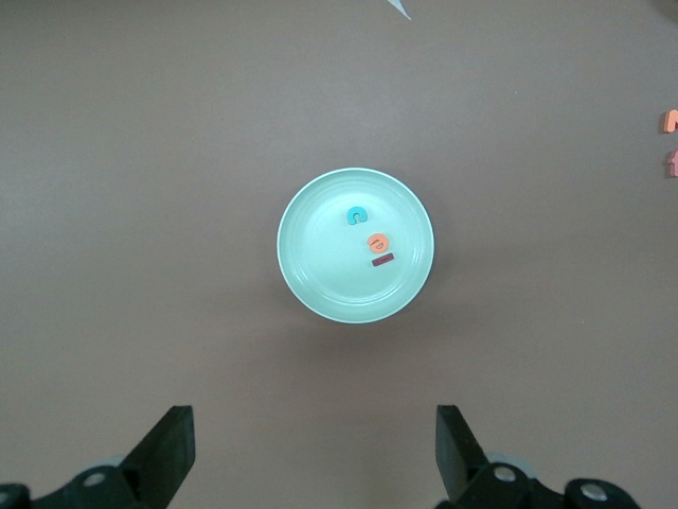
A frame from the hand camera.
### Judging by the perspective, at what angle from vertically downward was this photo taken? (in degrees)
~10°.

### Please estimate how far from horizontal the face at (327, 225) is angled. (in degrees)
~1°.

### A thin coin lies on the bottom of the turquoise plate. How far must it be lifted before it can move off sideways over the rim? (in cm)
~1.9 centimeters.

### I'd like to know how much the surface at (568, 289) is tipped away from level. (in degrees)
~0°.

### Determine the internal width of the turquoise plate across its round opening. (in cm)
~18.5 centimeters.

